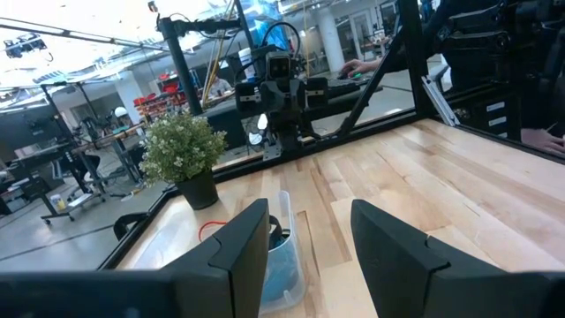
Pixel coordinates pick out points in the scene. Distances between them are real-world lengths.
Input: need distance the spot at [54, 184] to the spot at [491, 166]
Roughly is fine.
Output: 4.1 m
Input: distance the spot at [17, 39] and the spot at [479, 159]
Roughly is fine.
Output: 4.4 m
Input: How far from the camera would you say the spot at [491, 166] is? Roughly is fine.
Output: 0.3 m
